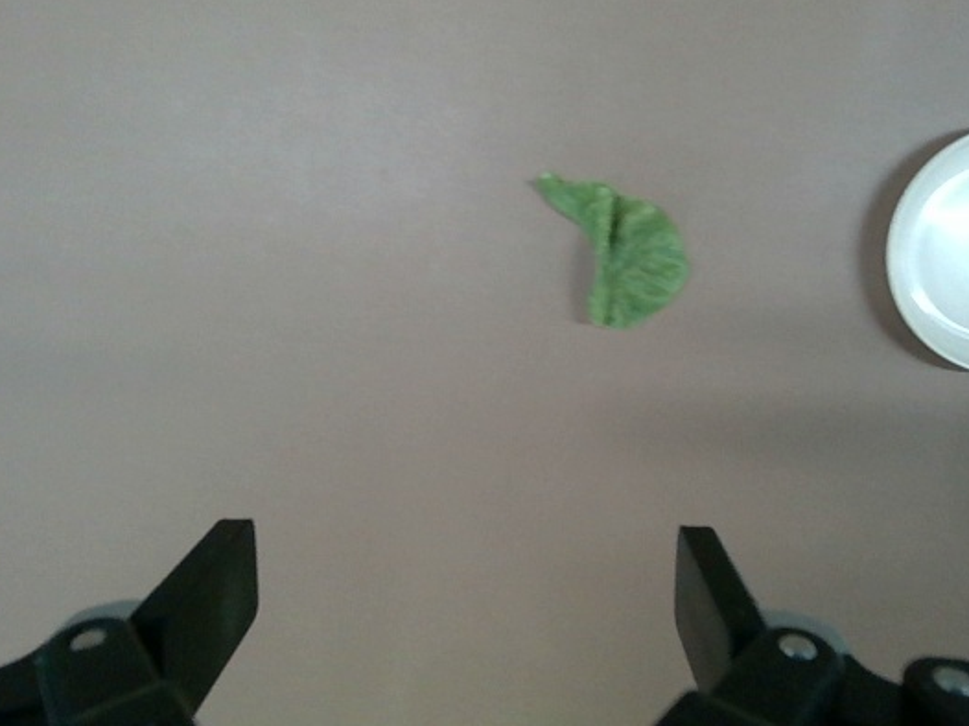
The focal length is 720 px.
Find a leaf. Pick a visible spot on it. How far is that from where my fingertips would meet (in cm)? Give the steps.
Where the fingertips would meet: pixel (467, 561), depth ≈ 16.4 cm
Leaf: pixel (643, 266), depth ≈ 58.8 cm
Ahead = object depth - fingertip depth = 58.8 - 16.4 = 42.4 cm
Right of the fingertips ≈ 11.8 cm
Down from the fingertips ≈ -8.3 cm
Distance = √(ahead² + right² + down²) = √(42.4² + 11.8² + (-8.3)²) = 44.8 cm
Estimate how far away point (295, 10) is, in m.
0.591
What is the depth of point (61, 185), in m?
0.620
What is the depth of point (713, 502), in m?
0.611
